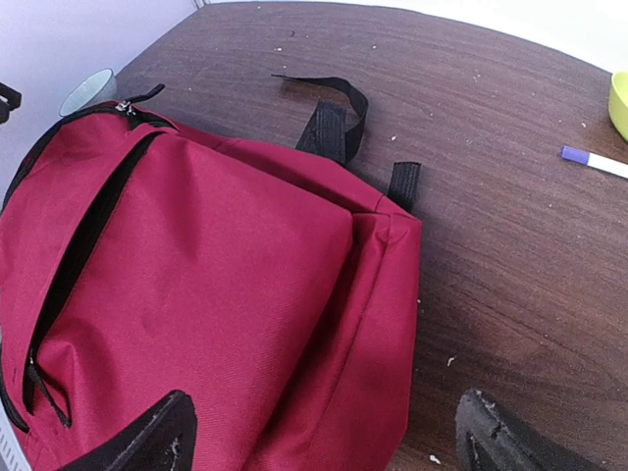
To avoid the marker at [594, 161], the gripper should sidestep left.
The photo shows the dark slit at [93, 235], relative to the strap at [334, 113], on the left.
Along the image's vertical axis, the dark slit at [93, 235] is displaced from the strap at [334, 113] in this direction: down.
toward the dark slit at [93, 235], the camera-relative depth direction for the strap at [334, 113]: closer
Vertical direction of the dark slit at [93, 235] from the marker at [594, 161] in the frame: down
